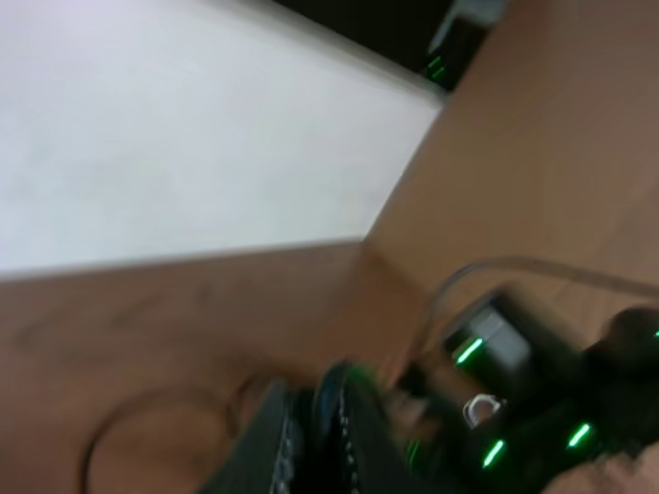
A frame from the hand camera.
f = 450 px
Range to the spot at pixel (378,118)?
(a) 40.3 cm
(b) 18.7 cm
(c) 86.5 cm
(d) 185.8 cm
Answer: (c)
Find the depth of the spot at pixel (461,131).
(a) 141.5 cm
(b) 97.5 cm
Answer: (b)
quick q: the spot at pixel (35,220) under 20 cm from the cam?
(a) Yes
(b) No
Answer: (b)
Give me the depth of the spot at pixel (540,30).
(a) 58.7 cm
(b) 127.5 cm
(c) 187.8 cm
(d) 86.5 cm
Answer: (d)
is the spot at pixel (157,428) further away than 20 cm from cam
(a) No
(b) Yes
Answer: (b)
